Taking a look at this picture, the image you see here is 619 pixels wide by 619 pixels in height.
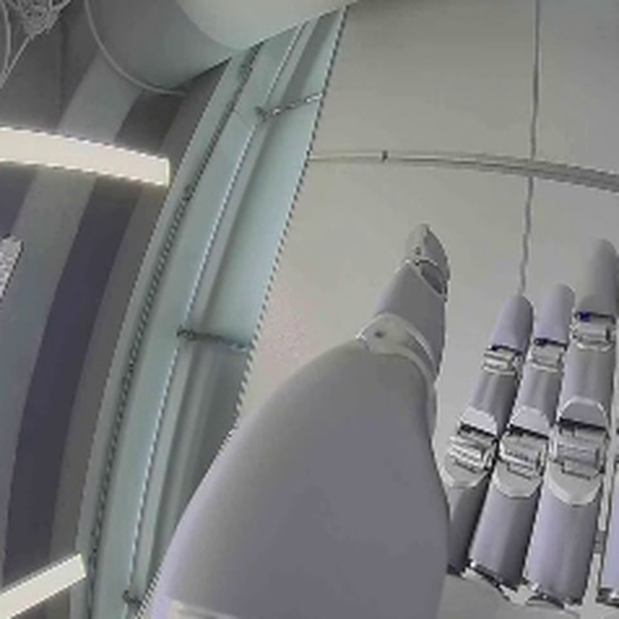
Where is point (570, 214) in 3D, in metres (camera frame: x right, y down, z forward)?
(0.723, -0.244, 0.809)

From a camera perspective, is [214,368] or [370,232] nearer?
[370,232]

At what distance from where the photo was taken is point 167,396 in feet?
6.415

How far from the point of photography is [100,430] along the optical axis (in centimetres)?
164.3

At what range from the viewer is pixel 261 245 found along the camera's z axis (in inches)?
76.20

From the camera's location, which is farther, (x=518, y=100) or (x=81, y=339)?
(x=81, y=339)

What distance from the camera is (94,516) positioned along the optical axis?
1.597 meters

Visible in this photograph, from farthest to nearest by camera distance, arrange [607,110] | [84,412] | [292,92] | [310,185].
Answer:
1. [292,92]
2. [84,412]
3. [310,185]
4. [607,110]

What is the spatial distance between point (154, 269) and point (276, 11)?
1.212 meters

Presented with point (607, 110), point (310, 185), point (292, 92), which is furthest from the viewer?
point (292, 92)

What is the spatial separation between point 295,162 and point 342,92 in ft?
1.866

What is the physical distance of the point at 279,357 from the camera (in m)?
1.249

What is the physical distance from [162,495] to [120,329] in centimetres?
78.6

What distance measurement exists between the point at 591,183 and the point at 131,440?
221.9 cm

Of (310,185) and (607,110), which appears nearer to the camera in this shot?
(607,110)

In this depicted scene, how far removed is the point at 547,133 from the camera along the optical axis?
904mm

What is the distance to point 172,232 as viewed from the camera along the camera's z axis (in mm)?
1967

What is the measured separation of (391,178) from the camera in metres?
1.184

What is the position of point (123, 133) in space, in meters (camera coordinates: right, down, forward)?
(-1.223, -0.913, 2.109)

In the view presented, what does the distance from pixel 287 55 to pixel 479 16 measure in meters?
1.593

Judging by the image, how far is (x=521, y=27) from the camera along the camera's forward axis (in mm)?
1054

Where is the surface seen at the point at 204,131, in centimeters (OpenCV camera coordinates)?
(-64.9, -84.9, 203.7)

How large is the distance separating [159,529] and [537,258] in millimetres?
2110
